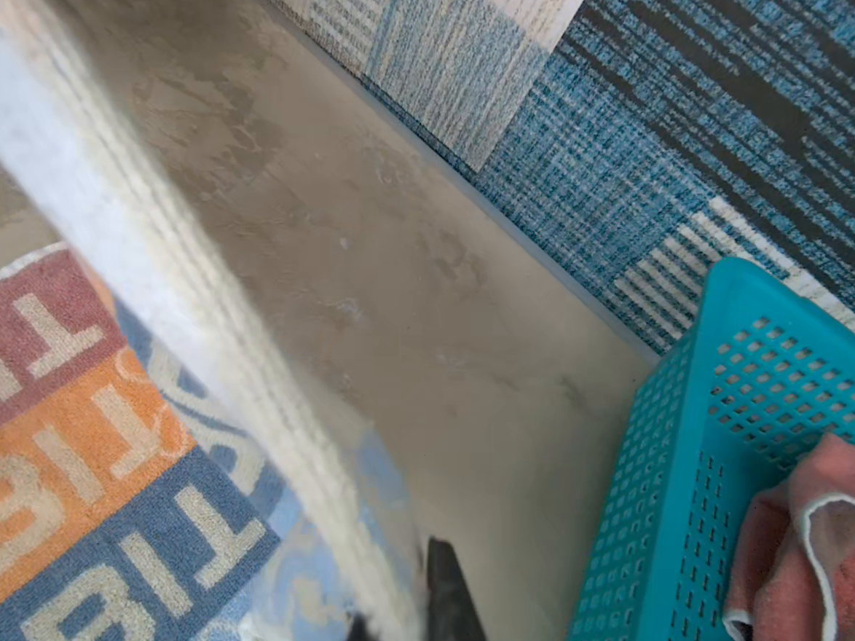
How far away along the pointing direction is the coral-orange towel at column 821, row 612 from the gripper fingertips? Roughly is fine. Around 0.09 m to go.
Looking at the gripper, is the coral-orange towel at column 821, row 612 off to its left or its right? Pretty sure it's right.
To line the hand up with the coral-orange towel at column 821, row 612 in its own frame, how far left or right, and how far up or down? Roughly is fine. The gripper should go 0.21 m right and 0.16 m down.
